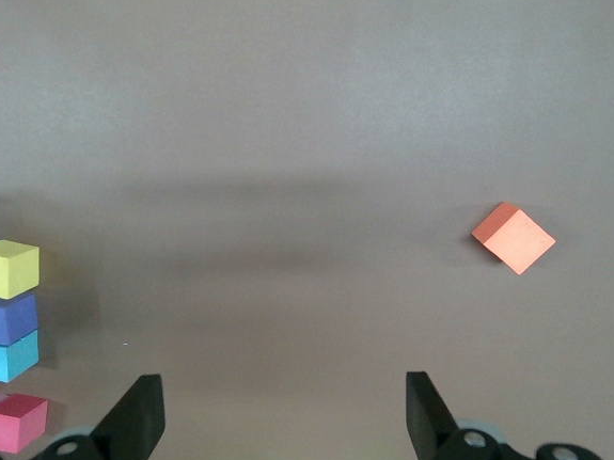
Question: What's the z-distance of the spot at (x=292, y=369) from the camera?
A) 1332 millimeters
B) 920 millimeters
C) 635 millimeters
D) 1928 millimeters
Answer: C)

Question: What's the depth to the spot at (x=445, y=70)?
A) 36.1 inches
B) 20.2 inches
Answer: B)

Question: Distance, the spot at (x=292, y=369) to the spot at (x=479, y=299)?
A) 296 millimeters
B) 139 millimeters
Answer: A)

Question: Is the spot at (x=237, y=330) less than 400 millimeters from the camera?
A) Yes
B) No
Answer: B)

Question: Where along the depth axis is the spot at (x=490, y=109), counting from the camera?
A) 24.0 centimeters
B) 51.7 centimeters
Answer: B)

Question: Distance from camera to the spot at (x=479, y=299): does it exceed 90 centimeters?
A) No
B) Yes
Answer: A)

